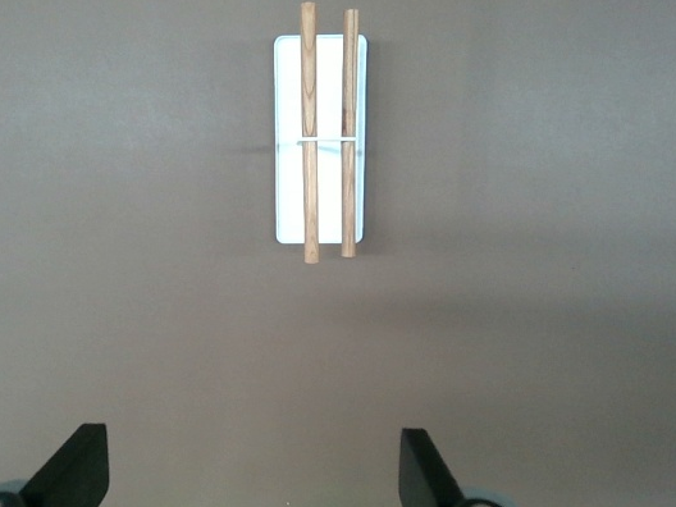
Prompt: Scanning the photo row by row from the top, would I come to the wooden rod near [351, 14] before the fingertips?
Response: yes

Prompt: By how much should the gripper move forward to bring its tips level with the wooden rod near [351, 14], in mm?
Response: about 332 mm

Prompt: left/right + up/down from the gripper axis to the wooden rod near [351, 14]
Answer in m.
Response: 0.072 m to the right / 0.277 m up

